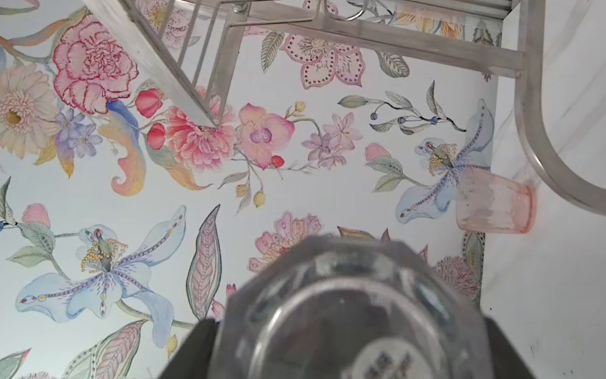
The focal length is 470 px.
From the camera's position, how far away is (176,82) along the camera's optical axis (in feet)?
0.601

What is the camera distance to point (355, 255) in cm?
9.7

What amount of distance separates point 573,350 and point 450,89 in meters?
0.448

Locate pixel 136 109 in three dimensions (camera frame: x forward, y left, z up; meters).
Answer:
(0.801, 0.279, 0.133)

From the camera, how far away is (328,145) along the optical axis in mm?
792

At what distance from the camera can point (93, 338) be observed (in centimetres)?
78.8

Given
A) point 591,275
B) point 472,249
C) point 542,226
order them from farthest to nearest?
point 472,249, point 542,226, point 591,275

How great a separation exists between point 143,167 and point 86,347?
255 mm

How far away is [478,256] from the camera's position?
0.776m

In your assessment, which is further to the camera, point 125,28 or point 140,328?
point 140,328

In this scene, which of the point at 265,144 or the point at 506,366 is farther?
the point at 265,144

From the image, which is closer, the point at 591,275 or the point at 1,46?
the point at 591,275

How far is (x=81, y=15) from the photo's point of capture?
81.1cm

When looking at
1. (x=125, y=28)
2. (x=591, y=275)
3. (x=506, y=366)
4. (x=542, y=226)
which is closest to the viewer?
(x=506, y=366)

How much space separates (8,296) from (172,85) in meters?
0.742

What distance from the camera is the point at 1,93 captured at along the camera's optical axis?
2.652ft

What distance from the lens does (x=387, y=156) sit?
788mm

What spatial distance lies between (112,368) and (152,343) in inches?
2.49

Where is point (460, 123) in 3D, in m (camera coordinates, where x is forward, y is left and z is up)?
(0.786, -0.275, 0.109)

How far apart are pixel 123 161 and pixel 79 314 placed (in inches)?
8.61

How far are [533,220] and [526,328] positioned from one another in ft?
0.369

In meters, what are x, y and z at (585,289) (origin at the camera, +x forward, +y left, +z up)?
(0.443, -0.264, -0.084)

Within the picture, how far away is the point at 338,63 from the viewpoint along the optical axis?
0.795 meters
